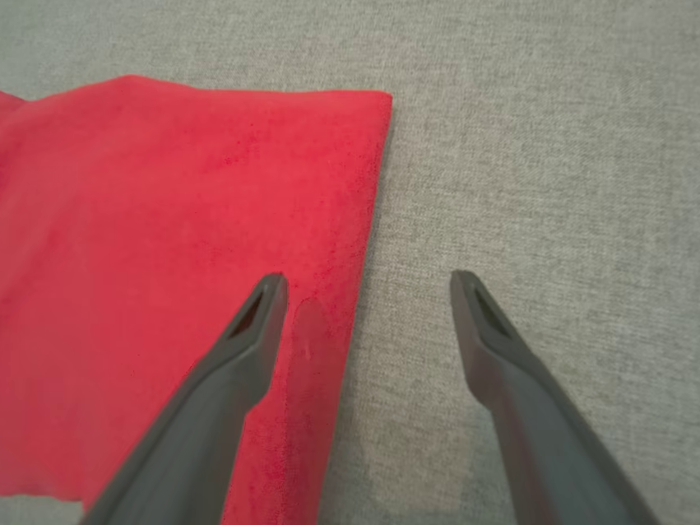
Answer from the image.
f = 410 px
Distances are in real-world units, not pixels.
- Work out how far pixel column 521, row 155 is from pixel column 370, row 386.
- Going straight from pixel column 521, row 155 to pixel column 370, row 386 covers 9.3 centimeters.
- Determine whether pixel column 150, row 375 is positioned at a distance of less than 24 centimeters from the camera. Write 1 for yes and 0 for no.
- 1
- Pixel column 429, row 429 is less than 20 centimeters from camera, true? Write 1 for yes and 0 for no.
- 1
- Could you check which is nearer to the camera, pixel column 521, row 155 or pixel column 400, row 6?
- Depth-wise, of pixel column 521, row 155 and pixel column 400, row 6, the nearer is pixel column 521, row 155.
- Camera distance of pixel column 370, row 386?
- The distance from the camera to pixel column 370, row 386 is 13.3 centimeters.
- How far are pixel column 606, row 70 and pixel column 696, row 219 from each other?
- The real-world distance between pixel column 606, row 70 and pixel column 696, row 219 is approximately 6.0 centimeters.
